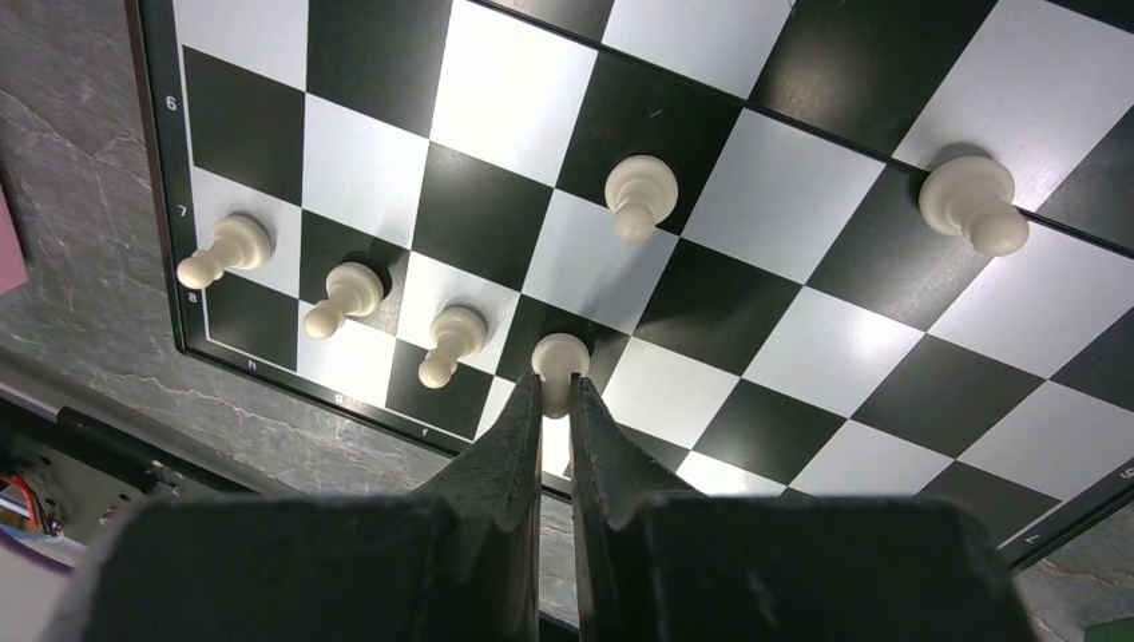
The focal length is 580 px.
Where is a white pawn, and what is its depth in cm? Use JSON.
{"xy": [356, 290], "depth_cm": 15.6}
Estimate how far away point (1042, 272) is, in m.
0.123
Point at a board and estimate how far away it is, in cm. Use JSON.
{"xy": [832, 357], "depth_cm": 14.5}
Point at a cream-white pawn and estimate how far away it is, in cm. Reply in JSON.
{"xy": [459, 328], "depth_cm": 15.8}
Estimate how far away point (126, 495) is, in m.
0.280
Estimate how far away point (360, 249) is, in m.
0.157
